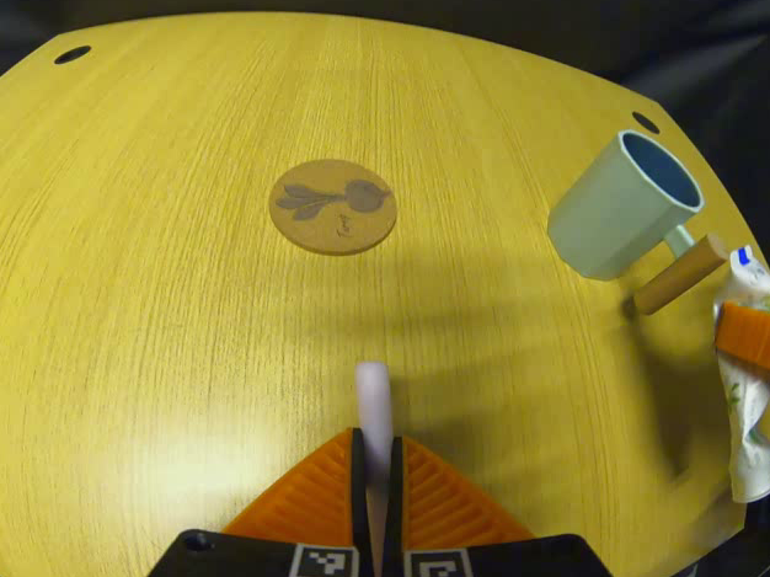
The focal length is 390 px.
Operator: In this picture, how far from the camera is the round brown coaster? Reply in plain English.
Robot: 24.7 cm.
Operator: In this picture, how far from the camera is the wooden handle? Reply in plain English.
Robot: Its depth is about 18.3 cm.
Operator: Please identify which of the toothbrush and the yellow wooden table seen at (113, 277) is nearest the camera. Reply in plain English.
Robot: The toothbrush is the nearer one.
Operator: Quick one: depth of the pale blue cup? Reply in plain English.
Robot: It's about 19.2 cm away.
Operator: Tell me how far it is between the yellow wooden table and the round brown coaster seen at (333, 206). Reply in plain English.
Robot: Around 14.7 cm, point to point.
